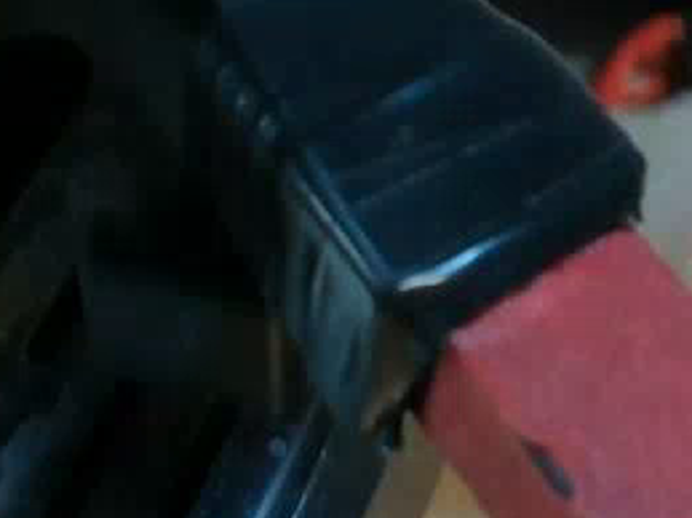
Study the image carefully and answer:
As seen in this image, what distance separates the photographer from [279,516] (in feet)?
0.839

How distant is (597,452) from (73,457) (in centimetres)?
15.8

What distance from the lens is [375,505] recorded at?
26.5cm

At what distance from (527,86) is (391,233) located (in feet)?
0.062

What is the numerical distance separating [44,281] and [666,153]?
6.21 inches

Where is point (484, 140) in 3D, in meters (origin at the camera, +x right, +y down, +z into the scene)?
(0.011, -0.010, 0.131)

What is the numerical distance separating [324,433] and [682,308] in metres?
0.148

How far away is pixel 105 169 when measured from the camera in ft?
0.950

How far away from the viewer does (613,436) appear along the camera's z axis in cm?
11.5

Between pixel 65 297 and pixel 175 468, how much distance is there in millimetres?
36

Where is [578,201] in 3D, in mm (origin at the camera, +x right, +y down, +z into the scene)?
(18, -5, 128)

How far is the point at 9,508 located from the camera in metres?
0.253

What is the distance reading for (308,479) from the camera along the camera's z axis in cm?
26.0

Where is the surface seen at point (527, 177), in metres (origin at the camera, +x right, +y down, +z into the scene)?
(0.014, -0.006, 0.128)

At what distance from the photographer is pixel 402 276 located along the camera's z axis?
12.2cm

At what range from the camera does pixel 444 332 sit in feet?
0.401

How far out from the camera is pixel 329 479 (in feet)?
0.858
